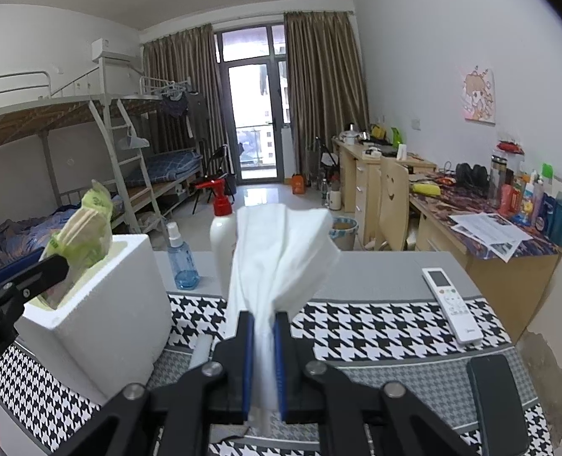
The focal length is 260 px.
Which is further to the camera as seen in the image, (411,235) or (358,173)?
(358,173)

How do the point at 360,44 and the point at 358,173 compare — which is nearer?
the point at 358,173

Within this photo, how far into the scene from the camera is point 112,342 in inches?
8.32

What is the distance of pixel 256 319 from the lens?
11.4 cm

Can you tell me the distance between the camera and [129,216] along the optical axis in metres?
1.942

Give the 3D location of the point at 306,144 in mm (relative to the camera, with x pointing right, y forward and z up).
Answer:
(382, 3615, 1217)

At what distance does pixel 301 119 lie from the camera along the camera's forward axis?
3479 millimetres

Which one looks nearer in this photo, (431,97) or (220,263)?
(220,263)

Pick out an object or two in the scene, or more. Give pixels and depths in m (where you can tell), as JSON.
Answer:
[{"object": "black phone", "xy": [499, 403]}, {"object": "white remote", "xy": [451, 299], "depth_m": 0.350}, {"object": "houndstooth tablecloth", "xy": [367, 328], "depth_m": 0.344}, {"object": "blue spray bottle", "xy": [182, 261], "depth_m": 0.436}, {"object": "white pump bottle", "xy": [220, 228], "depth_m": 0.368}, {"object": "box", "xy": [103, 316], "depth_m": 0.203}]

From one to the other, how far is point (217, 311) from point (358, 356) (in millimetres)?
233

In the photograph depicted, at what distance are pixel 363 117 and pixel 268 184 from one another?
1811 mm

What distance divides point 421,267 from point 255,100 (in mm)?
3815

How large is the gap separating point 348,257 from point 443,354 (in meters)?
0.289

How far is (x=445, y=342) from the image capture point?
295mm

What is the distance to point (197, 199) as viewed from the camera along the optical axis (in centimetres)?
324.9

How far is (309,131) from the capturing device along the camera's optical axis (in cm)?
354.2

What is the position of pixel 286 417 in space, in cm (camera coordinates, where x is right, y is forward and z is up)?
(0.2, 6.0, -5.5)

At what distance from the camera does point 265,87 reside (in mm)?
3527
